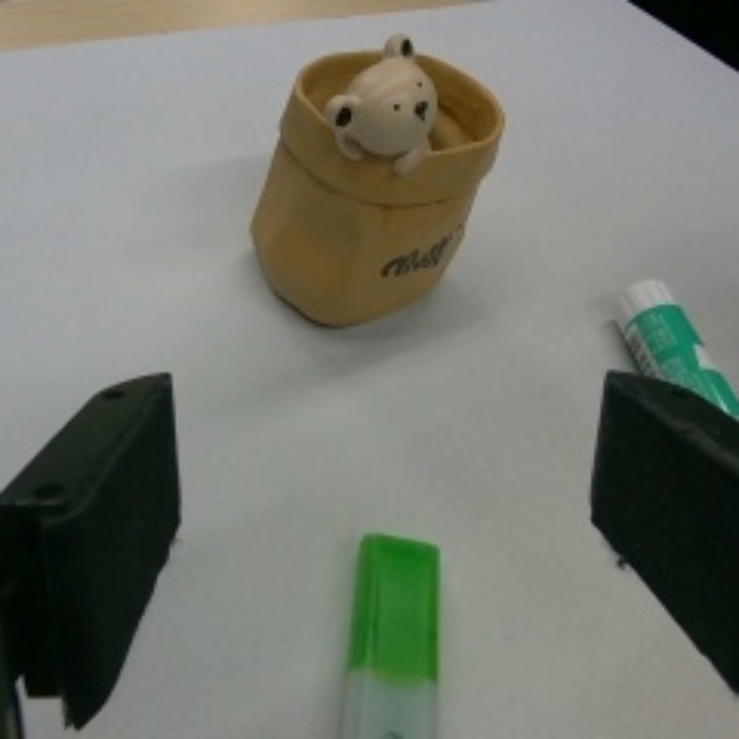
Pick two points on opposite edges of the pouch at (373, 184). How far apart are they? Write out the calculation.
Real size ≈ 7.5 cm
Edge pixels: (275, 145), (466, 222)
Size in the image = √((466 − 275)² + (222 − 145)²) = 206 px
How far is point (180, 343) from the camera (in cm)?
24.4
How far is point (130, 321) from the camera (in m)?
0.25
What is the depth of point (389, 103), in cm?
18.7
